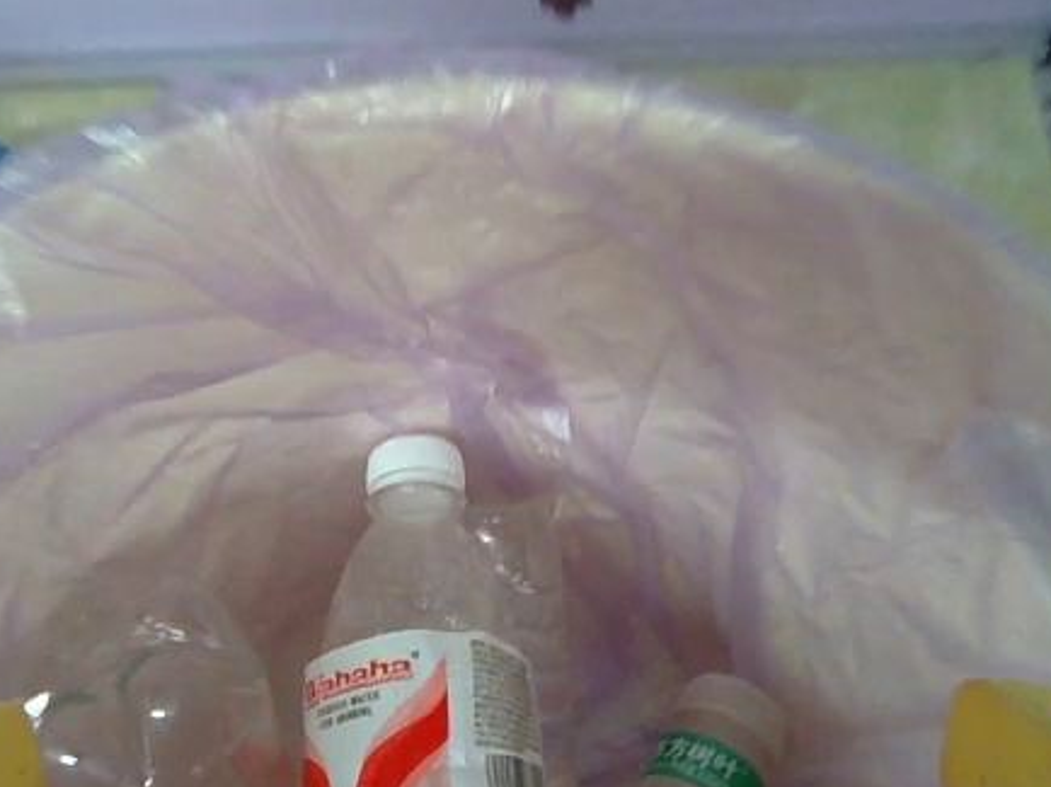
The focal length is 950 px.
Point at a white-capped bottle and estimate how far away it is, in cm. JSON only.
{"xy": [425, 761], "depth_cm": 23.9}
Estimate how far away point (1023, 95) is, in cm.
53.2
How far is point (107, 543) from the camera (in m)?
0.25
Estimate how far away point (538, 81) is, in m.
0.18
